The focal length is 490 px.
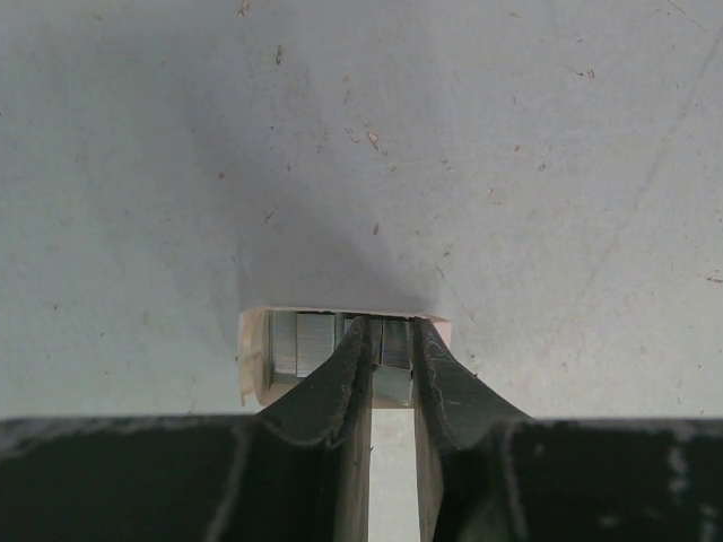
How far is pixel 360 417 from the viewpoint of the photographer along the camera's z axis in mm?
85

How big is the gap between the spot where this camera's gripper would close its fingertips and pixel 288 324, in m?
0.040

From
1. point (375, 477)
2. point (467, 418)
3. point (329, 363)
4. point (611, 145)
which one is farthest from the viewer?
point (375, 477)

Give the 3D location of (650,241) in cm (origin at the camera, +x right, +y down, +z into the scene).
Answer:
(10.1, -1.1, 16.2)

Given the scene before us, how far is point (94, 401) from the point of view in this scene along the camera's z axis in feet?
0.576

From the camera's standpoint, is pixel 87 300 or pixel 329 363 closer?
pixel 329 363

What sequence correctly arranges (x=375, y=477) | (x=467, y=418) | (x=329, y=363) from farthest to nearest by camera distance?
(x=375, y=477)
(x=329, y=363)
(x=467, y=418)

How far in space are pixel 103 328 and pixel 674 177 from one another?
0.664 feet

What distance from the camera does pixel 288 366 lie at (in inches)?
6.70

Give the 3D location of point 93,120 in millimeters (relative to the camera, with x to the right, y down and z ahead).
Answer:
(-85, -48, 160)

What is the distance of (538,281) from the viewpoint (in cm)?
16.5

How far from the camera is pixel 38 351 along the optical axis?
0.568 ft

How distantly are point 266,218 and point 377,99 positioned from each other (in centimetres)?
5.3

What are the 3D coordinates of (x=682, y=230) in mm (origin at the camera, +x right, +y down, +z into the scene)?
(113, -14, 161)

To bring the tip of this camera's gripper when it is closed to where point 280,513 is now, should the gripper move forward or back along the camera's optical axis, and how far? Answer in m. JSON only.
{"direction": "back", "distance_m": 0.104}

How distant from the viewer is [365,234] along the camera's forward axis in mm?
164

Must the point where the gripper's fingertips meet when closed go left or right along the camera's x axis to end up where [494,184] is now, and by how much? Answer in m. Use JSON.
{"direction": "right", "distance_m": 0.035}

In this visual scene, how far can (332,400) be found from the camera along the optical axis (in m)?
0.086

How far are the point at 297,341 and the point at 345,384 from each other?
0.255 ft

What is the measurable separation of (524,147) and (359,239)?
63mm

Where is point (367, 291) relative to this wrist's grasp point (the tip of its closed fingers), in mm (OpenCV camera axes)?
(-8, -11, 18)

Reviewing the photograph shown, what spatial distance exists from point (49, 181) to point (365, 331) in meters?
0.116

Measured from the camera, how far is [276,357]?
0.170 metres

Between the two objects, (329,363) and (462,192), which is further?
(462,192)

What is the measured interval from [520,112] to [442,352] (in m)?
0.091

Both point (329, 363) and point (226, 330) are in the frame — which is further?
point (226, 330)

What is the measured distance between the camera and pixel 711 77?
15.3 cm
